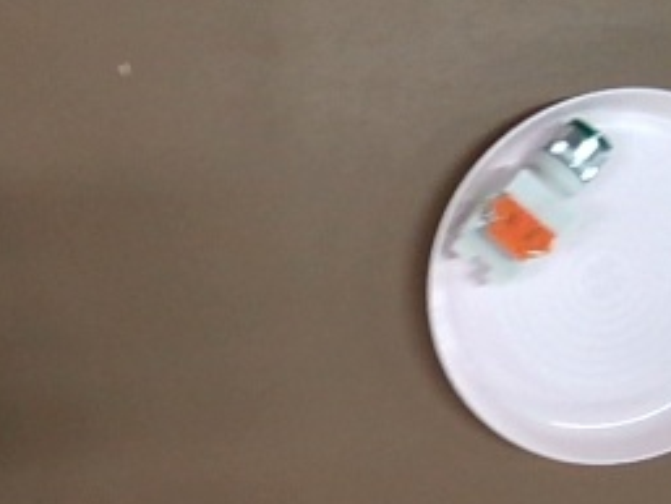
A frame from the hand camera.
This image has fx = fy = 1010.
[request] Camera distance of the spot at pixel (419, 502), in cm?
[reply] 53.1 cm
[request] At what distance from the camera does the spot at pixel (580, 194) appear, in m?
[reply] 0.522 m
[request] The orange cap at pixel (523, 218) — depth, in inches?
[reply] 19.3 in
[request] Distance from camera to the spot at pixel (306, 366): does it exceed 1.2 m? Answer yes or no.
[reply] no
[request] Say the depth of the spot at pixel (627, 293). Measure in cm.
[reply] 53.1 cm
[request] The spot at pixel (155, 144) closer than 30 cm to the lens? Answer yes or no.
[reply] no
